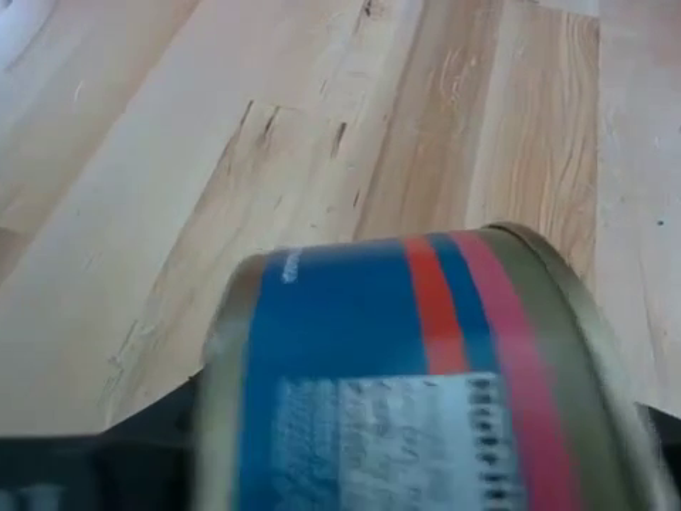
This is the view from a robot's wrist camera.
(1) Pixel (156,288) is how far from the camera?
a. 54.3 cm b. 27.4 cm c. 13.8 cm d. 7.0 cm
Solution: c
(2) Answer this for the image: pixel (664,418) closer to the camera than pixel (112,266)?
a. No b. Yes
Solution: b
(3) Can you estimate how far pixel (664,418) is from pixel (231,168)?
a. 8.0 cm b. 13.9 cm
Solution: b
(4) Please tell me the depth of pixel (663,467) as seen from the camera.
a. 2.5 cm b. 4.8 cm
Solution: b
(5) What distance separates pixel (277,227) from the camera?
a. 7.9 cm b. 15.1 cm
Solution: b
(6) How far is pixel (210,198) from pixel (156,288)?
a. 1.7 cm b. 3.6 cm c. 7.7 cm d. 0.8 cm
Solution: b
